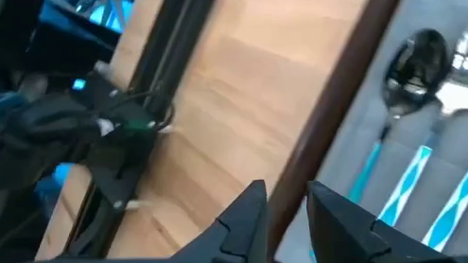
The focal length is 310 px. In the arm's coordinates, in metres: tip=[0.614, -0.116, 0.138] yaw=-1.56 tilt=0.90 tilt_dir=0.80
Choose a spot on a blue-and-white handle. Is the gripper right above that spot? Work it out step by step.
Blue-and-white handle: at (440, 233)
Spot straight below the gripper: (400, 201)
Gap right in the image ≈ 0.020 m
Gap up in the image ≈ -0.019 m
Image right, in the arm's axes = (cos(yaw), sin(yaw)) = (cos(-1.56), sin(-1.56)) = (0.011, -1.000)
Image up, in the arm's axes = (-sin(yaw), cos(yaw)) = (1.000, 0.011)
Move = gap right × image right + gap up × image up = 0.020 × (0.011, -1.000) + (-0.019) × (1.000, 0.011) = (-0.019, -0.020) m
New position = tip + move = (0.614, -0.116) + (-0.019, -0.020) = (0.595, -0.136) m
Length of the move = √((-0.019)² + (-0.020)²) = 0.028 m
Lined up (within 0.02 m)? 0.028 ≥ 0.02, so no
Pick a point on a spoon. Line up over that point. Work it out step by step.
Spoon: at (419, 66)
Spot straight below the gripper: (400, 201)
Gap right in the image ≈ 0.022 m
Gap up in the image ≈ 0.082 m
Image right, in the arm's axes = (cos(yaw), sin(yaw)) = (cos(-1.56), sin(-1.56)) = (0.011, -1.000)
Image up, in the arm's axes = (-sin(yaw), cos(yaw)) = (1.000, 0.011)
Move = gap right × image right + gap up × image up = 0.022 × (0.011, -1.000) + 0.082 × (1.000, 0.011) = (0.082, -0.021) m
New position = tip + move = (0.614, -0.116) + (0.082, -0.021) = (0.696, -0.137) m
Length of the move = √(0.082² + (-0.021)²) = 0.085 m
Lined up to begin with (within 0.02 m)? 0.085 ≥ 0.02, so no
